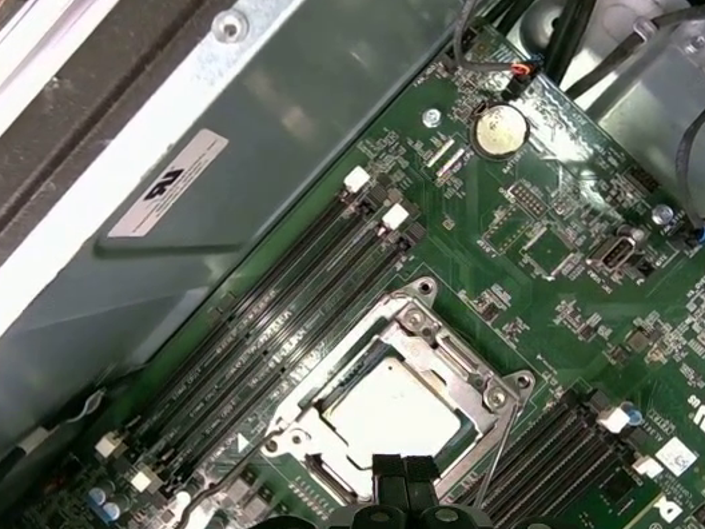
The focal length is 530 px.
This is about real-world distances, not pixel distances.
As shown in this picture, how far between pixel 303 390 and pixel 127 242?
0.404 feet

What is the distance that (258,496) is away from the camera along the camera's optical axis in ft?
0.73

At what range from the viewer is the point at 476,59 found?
21.1cm

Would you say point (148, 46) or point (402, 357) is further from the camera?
point (402, 357)

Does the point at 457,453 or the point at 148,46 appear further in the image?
the point at 457,453

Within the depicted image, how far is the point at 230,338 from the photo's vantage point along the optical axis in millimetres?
226

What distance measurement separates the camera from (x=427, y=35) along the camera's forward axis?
18.6 cm

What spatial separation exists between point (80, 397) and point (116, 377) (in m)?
0.02

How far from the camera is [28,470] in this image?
212 mm

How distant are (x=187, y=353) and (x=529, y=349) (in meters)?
0.14

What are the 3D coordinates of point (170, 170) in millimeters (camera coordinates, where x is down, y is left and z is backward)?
(-19, 37, -108)

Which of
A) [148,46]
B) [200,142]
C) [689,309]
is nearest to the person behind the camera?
[148,46]

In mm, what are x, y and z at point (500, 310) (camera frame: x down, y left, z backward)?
(19, -61, -216)

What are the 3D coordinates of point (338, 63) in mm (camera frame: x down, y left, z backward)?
(-51, 4, -133)

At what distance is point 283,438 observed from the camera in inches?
8.78

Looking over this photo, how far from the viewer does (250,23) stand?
0.232 ft

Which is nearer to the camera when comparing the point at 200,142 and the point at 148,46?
the point at 148,46

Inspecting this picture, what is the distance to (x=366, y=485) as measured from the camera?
21.8cm

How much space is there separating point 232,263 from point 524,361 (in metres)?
0.13

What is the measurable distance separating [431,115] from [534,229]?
62 millimetres

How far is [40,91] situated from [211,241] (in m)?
0.10

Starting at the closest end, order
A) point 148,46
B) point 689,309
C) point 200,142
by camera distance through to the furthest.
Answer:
point 148,46
point 200,142
point 689,309

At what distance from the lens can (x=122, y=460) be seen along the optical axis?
21.6 centimetres
